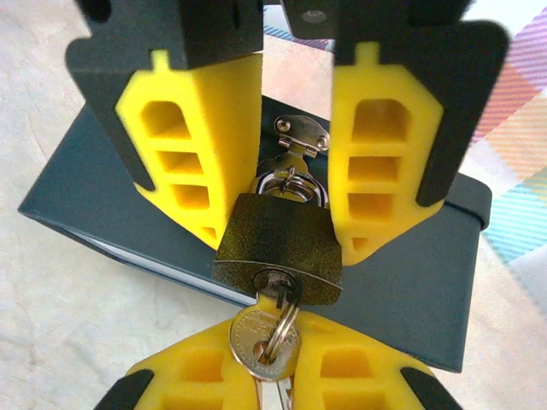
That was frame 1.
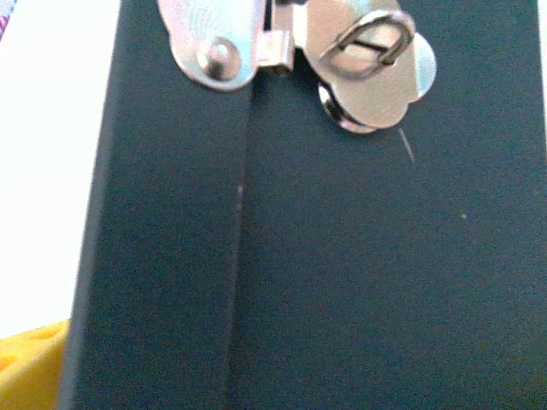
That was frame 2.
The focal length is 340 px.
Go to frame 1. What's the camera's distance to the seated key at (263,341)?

0.076 m

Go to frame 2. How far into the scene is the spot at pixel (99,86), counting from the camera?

0.288 m

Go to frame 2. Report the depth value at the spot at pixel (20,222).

0.317 m

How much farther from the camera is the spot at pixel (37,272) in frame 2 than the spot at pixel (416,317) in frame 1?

0.163 m

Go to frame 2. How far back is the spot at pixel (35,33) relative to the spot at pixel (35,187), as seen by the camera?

0.062 m

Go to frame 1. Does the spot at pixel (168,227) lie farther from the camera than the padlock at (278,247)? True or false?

True

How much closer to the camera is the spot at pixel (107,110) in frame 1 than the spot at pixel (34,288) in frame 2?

0.215 m

